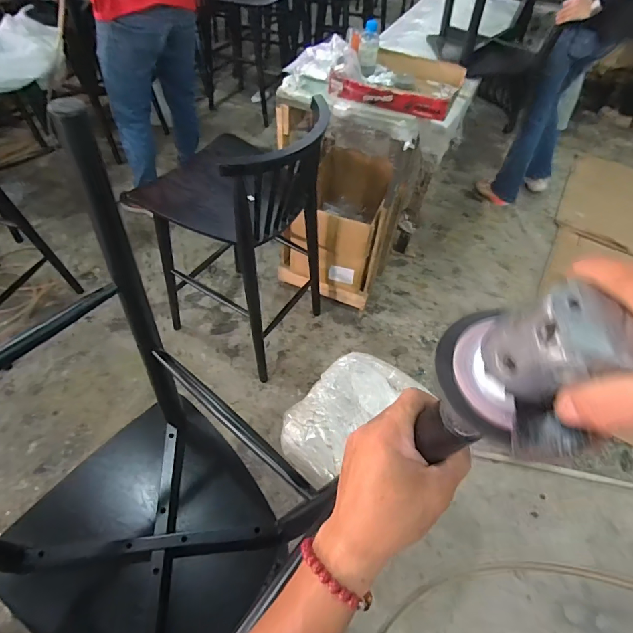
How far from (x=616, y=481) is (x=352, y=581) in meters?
1.481

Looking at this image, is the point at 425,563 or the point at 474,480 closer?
the point at 425,563

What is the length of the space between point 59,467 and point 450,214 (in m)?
2.167

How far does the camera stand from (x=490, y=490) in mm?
1304

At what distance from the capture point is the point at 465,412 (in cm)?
24.6

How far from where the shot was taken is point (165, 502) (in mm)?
712

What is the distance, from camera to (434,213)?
2142 mm

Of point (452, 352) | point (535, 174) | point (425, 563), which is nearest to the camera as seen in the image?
point (452, 352)

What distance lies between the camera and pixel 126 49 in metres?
1.431

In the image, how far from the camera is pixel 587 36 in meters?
1.576

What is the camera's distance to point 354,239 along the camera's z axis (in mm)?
1455

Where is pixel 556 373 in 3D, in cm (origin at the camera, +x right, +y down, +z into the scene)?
(11.8, 2.8, 19.8)

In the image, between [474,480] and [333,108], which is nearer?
[333,108]

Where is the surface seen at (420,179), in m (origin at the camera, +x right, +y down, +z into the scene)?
(0.426, -0.561, 1.642)

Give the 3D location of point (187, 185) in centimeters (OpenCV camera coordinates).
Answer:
(-39.2, -39.8, 120.4)

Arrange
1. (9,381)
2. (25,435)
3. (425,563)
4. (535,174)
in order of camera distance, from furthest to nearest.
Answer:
(535,174)
(9,381)
(25,435)
(425,563)

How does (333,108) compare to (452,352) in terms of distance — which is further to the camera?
(333,108)

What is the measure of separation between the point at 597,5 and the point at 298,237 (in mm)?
1337

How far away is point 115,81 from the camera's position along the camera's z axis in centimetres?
153.9

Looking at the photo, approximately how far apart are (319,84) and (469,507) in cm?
134.6

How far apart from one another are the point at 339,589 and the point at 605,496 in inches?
57.28

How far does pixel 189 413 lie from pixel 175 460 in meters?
0.094

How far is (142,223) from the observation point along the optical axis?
6.373 feet
